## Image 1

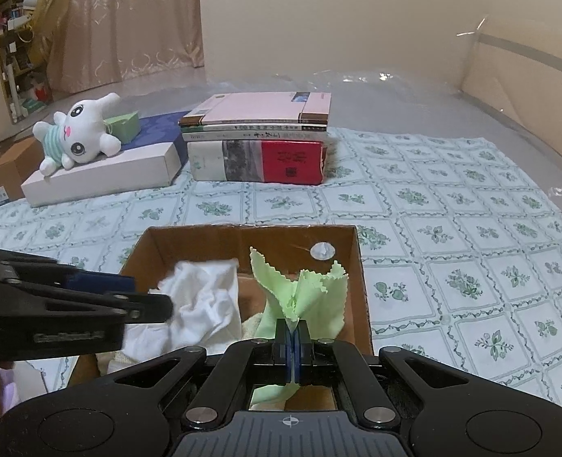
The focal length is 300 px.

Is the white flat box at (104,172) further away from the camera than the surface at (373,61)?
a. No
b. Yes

a

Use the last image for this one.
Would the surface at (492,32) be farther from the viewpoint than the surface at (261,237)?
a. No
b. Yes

b

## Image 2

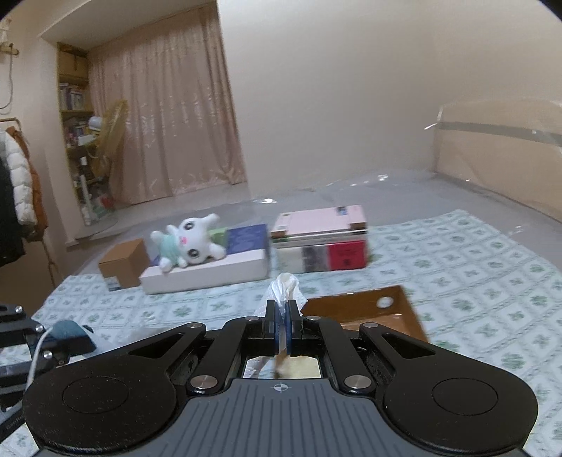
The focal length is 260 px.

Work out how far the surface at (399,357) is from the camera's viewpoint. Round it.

7 centimeters

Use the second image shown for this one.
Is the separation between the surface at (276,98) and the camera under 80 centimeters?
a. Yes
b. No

b

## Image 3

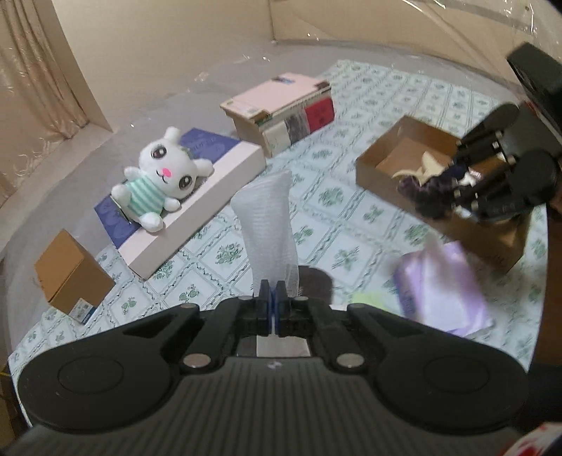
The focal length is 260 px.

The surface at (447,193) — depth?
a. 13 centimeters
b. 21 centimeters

b

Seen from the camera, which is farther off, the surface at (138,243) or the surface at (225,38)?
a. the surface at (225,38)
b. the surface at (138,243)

a

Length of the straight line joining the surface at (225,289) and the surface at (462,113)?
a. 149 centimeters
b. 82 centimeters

b

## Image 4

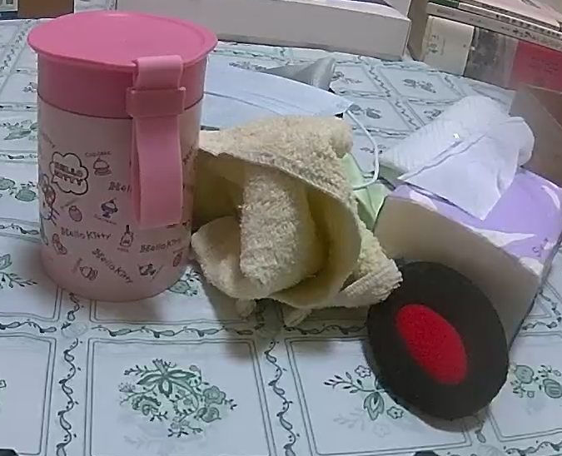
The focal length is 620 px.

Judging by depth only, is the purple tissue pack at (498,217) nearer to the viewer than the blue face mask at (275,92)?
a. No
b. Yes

b

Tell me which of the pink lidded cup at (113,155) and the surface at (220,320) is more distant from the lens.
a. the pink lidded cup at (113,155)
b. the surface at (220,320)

b

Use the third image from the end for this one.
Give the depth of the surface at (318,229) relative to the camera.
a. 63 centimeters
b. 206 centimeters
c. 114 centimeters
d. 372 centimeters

a

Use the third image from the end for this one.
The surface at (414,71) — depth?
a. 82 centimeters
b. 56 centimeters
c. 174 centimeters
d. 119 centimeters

d

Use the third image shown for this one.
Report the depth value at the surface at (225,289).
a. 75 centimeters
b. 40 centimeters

b

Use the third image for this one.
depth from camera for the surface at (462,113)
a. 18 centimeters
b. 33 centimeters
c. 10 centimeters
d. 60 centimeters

d

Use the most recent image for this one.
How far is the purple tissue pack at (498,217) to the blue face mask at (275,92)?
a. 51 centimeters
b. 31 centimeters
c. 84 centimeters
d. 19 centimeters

d

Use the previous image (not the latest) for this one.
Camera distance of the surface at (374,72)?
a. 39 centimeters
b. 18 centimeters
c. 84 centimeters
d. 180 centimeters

c

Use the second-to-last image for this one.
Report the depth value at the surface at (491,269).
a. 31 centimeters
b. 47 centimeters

a

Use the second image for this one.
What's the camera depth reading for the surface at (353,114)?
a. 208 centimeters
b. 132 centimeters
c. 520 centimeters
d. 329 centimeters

b

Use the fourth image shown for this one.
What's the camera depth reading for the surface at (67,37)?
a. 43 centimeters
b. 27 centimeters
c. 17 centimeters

b

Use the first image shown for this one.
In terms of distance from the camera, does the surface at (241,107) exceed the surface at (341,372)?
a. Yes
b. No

a

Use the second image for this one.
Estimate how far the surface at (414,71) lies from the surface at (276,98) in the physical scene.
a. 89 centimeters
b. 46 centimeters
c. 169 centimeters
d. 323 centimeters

a

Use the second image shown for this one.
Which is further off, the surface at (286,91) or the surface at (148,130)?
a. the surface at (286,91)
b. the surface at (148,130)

b

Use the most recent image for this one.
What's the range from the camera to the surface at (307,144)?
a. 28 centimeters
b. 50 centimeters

a

